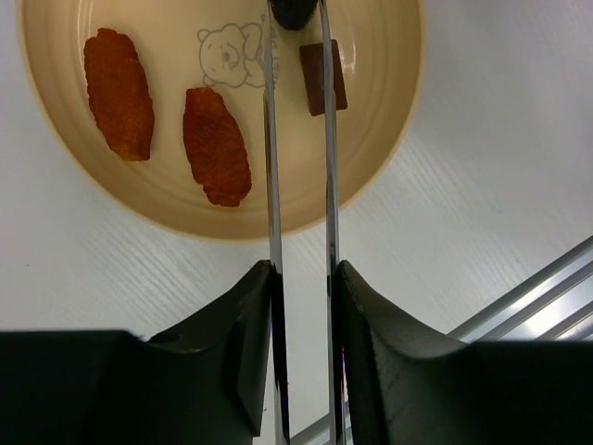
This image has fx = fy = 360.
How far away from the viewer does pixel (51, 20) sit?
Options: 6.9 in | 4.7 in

6.9 in

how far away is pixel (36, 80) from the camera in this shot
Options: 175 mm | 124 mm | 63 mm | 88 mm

175 mm

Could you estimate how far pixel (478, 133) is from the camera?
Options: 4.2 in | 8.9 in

8.9 in

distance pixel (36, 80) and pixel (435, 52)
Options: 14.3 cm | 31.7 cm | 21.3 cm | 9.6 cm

21.3 cm

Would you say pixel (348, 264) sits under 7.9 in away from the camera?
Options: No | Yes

Yes

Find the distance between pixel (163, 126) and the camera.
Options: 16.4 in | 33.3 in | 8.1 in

8.1 in

